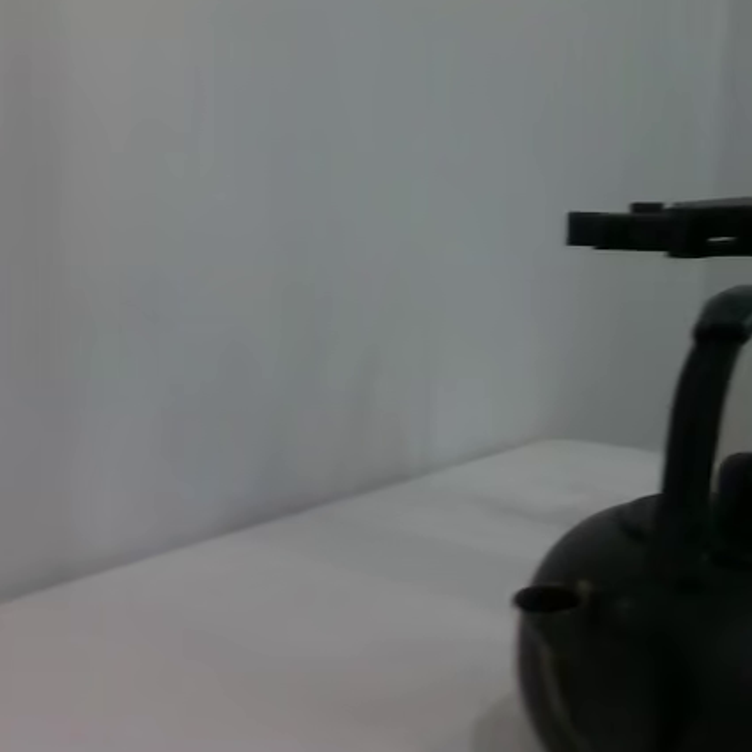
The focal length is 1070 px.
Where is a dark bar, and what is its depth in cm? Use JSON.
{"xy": [713, 230], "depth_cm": 43.9}
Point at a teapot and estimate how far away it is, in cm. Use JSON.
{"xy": [696, 634], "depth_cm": 29.1}
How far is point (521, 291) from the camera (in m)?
0.781
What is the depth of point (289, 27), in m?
0.583
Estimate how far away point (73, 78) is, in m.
0.496
